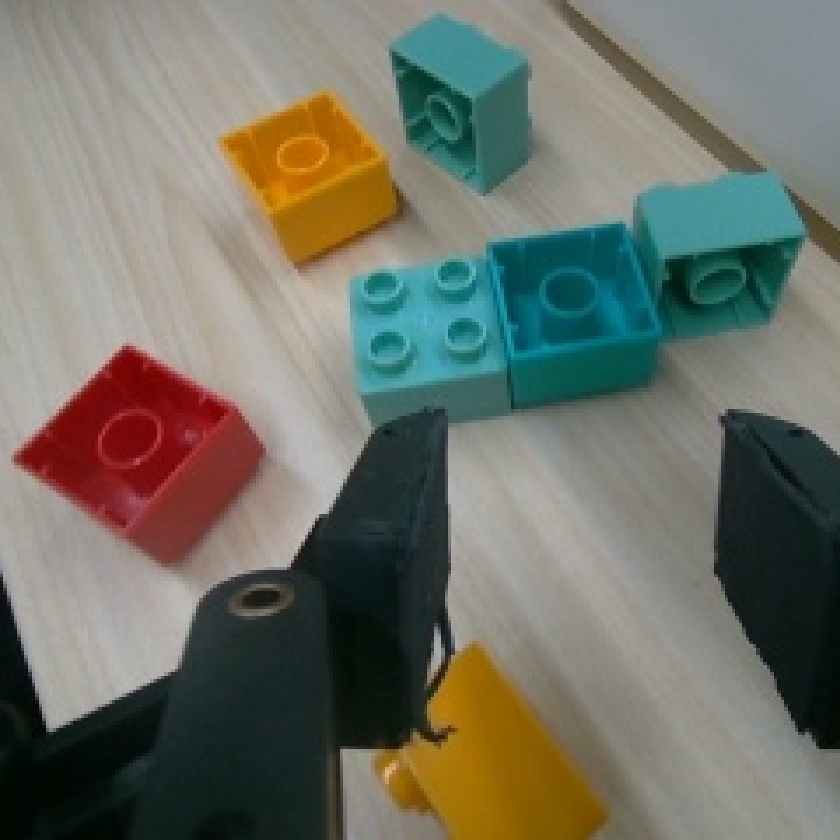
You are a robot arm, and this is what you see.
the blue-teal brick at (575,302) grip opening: 0.032 meters
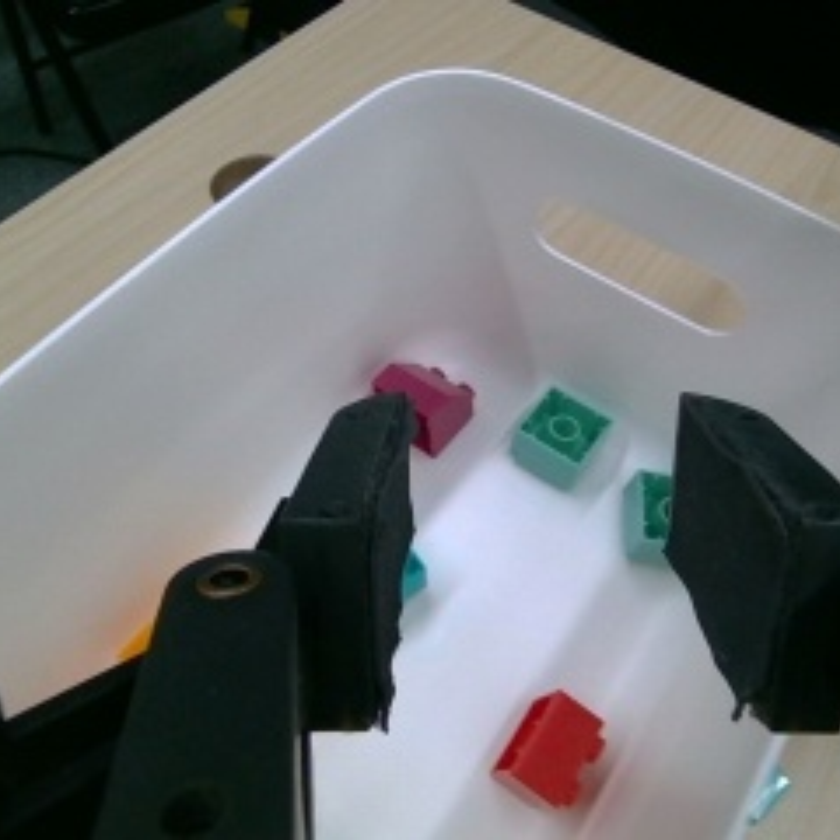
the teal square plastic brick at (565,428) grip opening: 0.031 meters
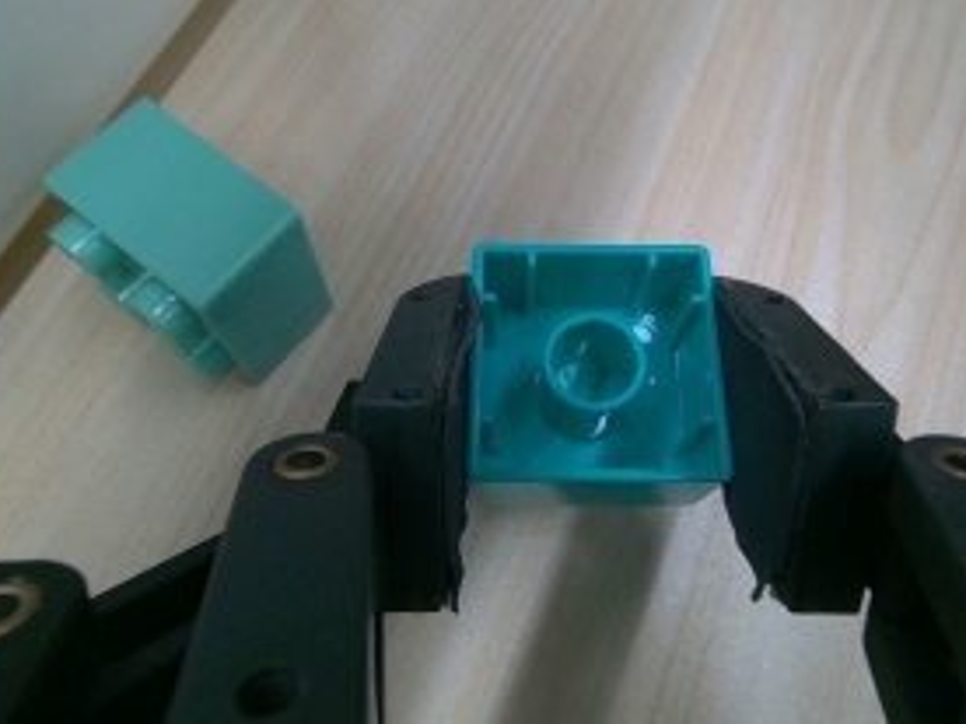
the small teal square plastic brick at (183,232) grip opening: 0.025 meters
